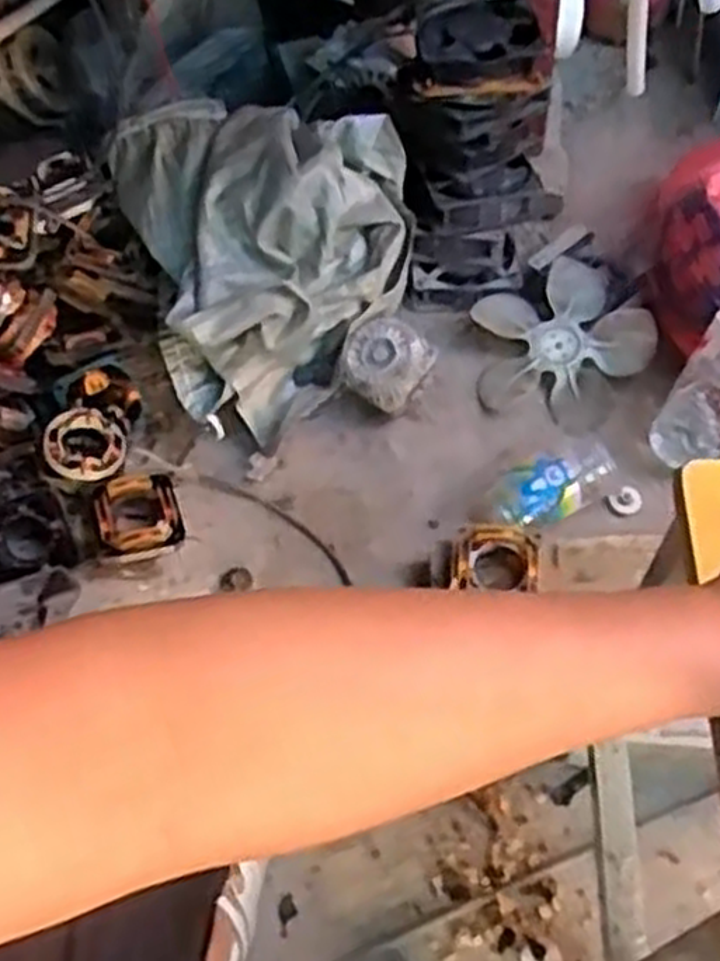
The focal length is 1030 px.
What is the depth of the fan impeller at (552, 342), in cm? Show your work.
Endpoints: (472, 321), (656, 322)
True span ≈ 19.7 cm
Apparent span = √((656 - 472)² + (322 - 321)²) = 184 px
Depth = focal length · true span / apparent span = 1030 · 19.7 / 184 = 110.3 cm
